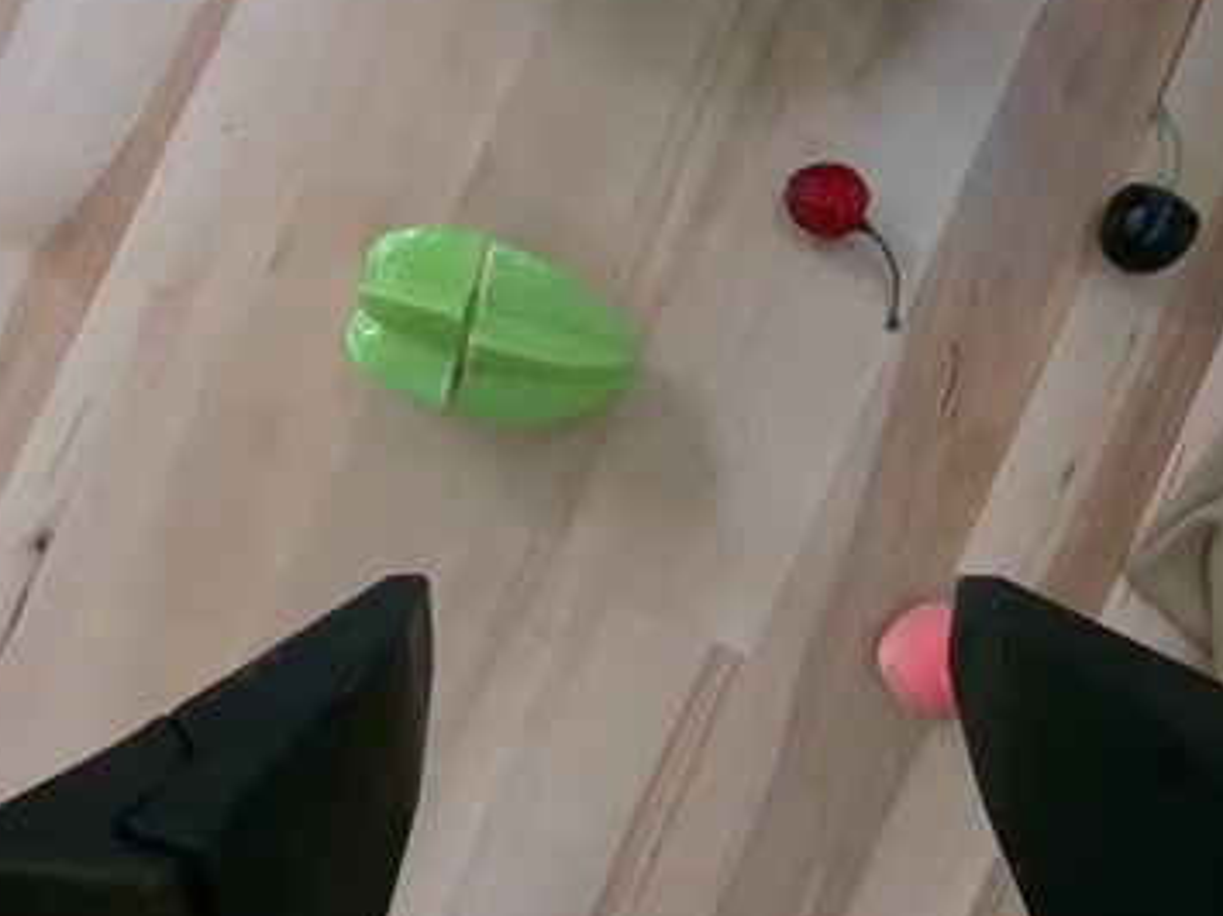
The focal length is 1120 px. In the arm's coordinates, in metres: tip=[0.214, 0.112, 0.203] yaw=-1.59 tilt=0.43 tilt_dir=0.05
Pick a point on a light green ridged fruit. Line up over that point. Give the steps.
Light green ridged fruit: at (487, 339)
Spot straight below the gripper: (675, 565)
Offset right in the picture ≈ -0.049 m
Offset up in the picture ≈ 0.060 m
Picture right, in the arm's axes = (cos(yaw), sin(yaw)) = (cos(-1.59), sin(-1.59)) = (-0.019, -1.000)
Picture up, in the arm's axes = (-sin(yaw), cos(yaw)) = (1.000, -0.019)
Move = offset right * picture right + offset up * picture up = -0.049 * (-0.019, -1.000) + 0.060 * (1.000, -0.019) = (0.061, 0.048) m
Target = tip + move = (0.214, 0.112) + (0.061, 0.048) = (0.275, 0.160) m
Length of the move = sqrt(0.061^2 + 0.048^2) = 0.078 m
Already lined up (within 0.02 m)? 0.078 >= 0.02, so no
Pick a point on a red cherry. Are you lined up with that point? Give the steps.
Red cherry: at (825, 194)
Spot straight below the gripper: (675, 565)
Offset right in the picture ≈ 0.043 m
Offset up in the picture ≈ 0.105 m
Picture right, in the arm's axes = (cos(yaw), sin(yaw)) = (cos(-1.59), sin(-1.59)) = (-0.019, -1.000)
Picture up, in the arm's axes = (-sin(yaw), cos(yaw)) = (1.000, -0.019)
Move = offset right * picture right + offset up * picture up = 0.043 * (-0.019, -1.000) + 0.105 * (1.000, -0.019) = (0.104, -0.045) m
Target = tip + move = (0.214, 0.112) + (0.104, -0.045) = (0.318, 0.067) m
Length of the move = sqrt(0.104^2 + (-0.045)^2) = 0.113 m
Lined up (within 0.02 m)? 0.113 >= 0.02, so no
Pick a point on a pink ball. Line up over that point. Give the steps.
Pink ball: at (918, 642)
Spot straight below the gripper: (675, 565)
Offset right in the picture ≈ 0.066 m
Offset up in the picture ≈ -0.021 m
Picture right, in the arm's axes = (cos(yaw), sin(yaw)) = (cos(-1.59), sin(-1.59)) = (-0.019, -1.000)
Picture up, in the arm's axes = (-sin(yaw), cos(yaw)) = (1.000, -0.019)
Move = offset right * picture right + offset up * picture up = 0.066 * (-0.019, -1.000) + (-0.021) * (1.000, -0.019) = (-0.022, -0.066) m
Target = tip + move = (0.214, 0.112) + (-0.022, -0.066) = (0.192, 0.046) m
Length of the move = sqrt((-0.022)^2 + (-0.066)^2) = 0.070 m
Already lined up (within 0.02 m)? 0.070 >= 0.02, so no
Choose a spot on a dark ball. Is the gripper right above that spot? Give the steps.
Dark ball: at (1145, 235)
Spot straight below the gripper: (675, 565)
Offset right in the picture ≈ 0.132 m
Offset up in the picture ≈ 0.093 m
Picture right, in the arm's axes = (cos(yaw), sin(yaw)) = (cos(-1.59), sin(-1.59)) = (-0.019, -1.000)
Picture up, in the arm's axes = (-sin(yaw), cos(yaw)) = (1.000, -0.019)
Move = offset right * picture right + offset up * picture up = 0.132 * (-0.019, -1.000) + 0.093 * (1.000, -0.019) = (0.090, -0.134) m
Target = tip + move = (0.214, 0.112) + (0.090, -0.134) = (0.304, -0.022) m
Length of the move = sqrt(0.090^2 + (-0.134)^2) = 0.161 m
Lined up (within 0.02 m)? 0.161 >= 0.02, so no
